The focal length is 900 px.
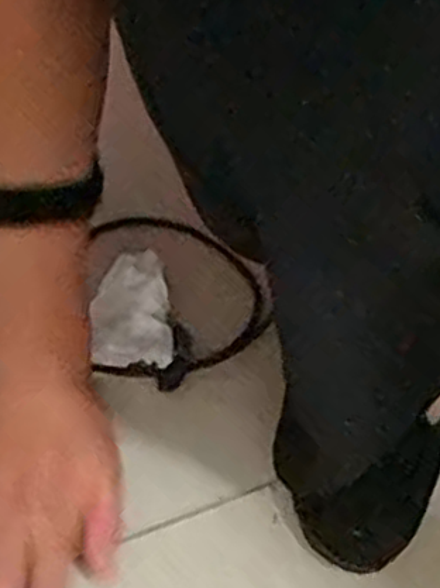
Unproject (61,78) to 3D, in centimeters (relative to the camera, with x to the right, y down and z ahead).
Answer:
(-7.5, -10.2, 41.9)

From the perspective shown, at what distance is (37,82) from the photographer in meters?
0.415

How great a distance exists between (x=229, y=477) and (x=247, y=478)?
1.0cm

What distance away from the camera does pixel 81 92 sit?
0.427 meters

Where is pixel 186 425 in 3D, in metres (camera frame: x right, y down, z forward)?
(-0.020, 0.078, 0.528)

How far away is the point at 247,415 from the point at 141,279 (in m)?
0.102

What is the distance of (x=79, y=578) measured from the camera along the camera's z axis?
17.99 inches

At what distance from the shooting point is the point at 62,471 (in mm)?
466

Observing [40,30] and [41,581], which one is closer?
[40,30]

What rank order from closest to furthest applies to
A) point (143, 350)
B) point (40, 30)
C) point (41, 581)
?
point (40, 30) → point (41, 581) → point (143, 350)

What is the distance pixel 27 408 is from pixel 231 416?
4.96 inches

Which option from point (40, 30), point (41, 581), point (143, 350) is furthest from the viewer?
point (143, 350)

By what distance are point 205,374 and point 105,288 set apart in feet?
0.268

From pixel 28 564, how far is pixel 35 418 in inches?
2.97

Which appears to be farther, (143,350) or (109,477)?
(143,350)

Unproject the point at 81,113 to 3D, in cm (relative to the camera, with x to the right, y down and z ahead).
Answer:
(-6.7, -8.7, 43.1)

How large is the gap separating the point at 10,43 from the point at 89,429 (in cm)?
20.2

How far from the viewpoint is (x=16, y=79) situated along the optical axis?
41.2 cm

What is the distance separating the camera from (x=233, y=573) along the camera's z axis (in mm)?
484

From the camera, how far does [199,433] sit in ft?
1.725

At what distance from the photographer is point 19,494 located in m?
0.457

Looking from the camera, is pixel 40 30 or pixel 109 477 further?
pixel 109 477

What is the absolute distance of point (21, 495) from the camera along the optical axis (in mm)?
457
